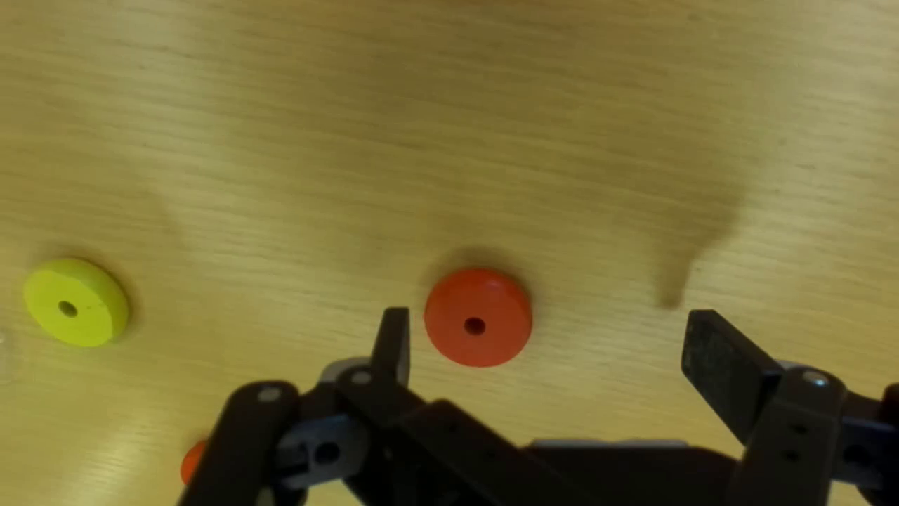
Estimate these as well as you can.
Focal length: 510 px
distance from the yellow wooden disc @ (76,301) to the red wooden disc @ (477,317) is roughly 6 inches
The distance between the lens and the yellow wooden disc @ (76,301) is 8 inches.
